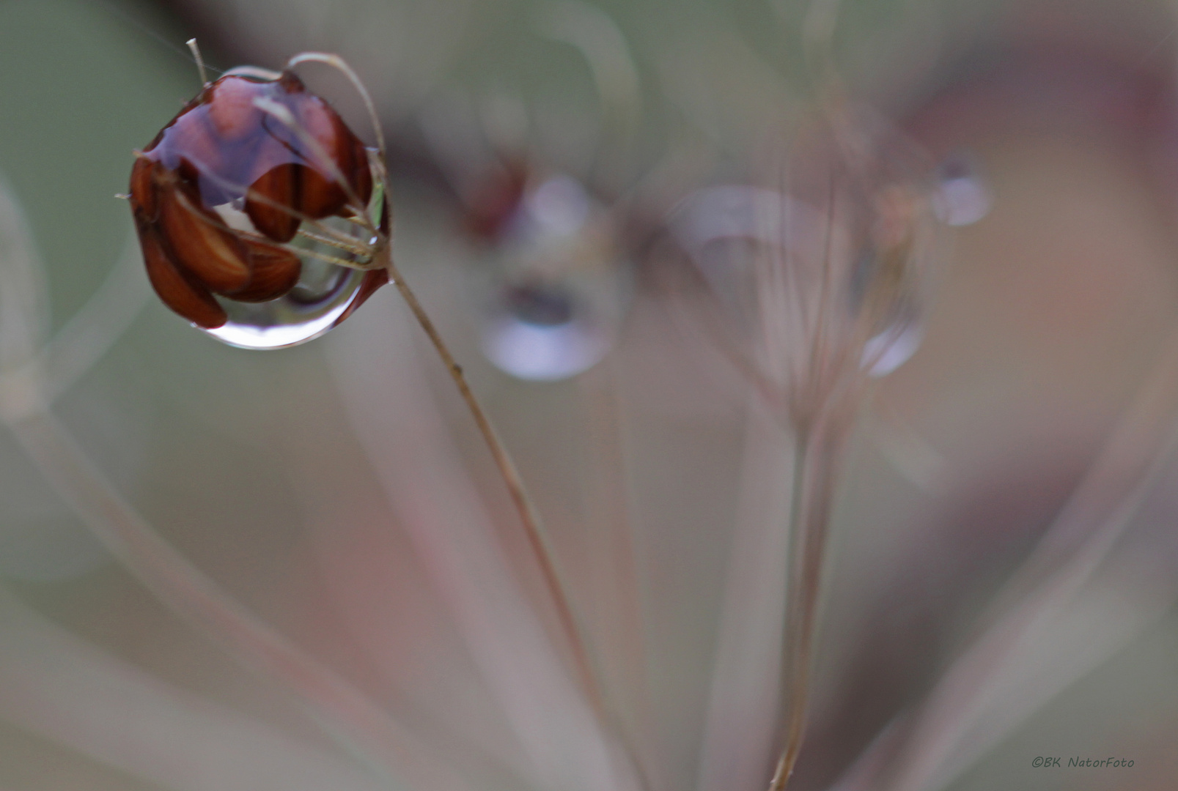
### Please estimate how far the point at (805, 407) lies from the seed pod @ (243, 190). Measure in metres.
0.015 m

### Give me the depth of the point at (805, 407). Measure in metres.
0.036 m

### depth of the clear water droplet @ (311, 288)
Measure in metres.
0.030 m

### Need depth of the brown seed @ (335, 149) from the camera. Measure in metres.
0.028 m

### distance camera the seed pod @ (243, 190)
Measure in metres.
0.028 m

